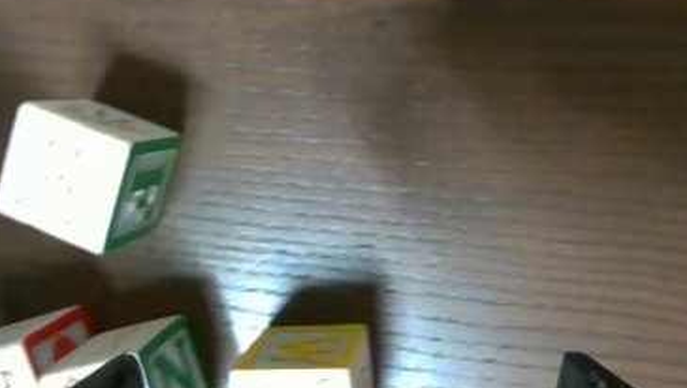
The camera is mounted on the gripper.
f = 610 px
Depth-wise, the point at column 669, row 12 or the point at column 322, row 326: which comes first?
the point at column 669, row 12
